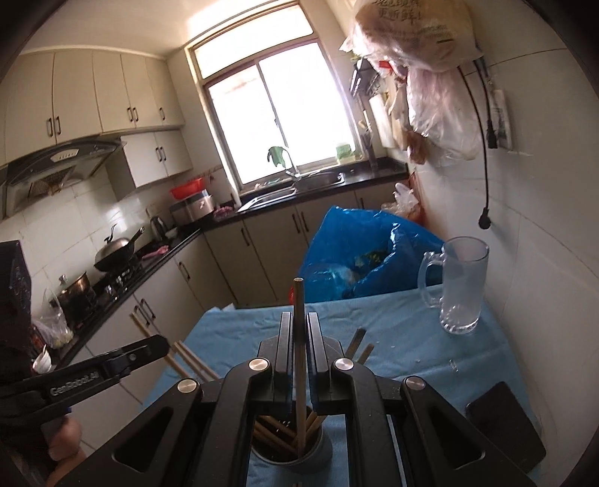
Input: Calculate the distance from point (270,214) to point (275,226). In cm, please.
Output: 9.0 cm
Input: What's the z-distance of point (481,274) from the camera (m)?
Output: 0.258 m
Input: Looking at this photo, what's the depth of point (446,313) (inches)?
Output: 12.8 in
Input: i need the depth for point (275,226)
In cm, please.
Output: 146.7 cm
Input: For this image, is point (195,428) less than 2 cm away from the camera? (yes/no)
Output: no
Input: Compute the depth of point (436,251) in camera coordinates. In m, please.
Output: 0.570 m
